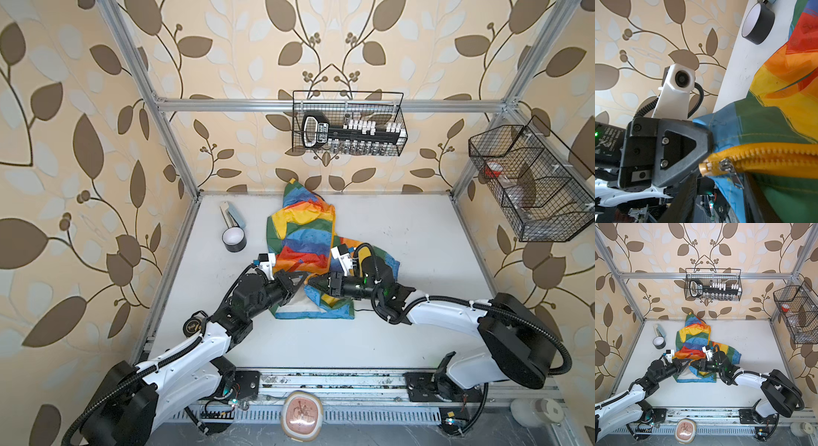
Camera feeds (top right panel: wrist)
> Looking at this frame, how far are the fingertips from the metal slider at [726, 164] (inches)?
0.5in
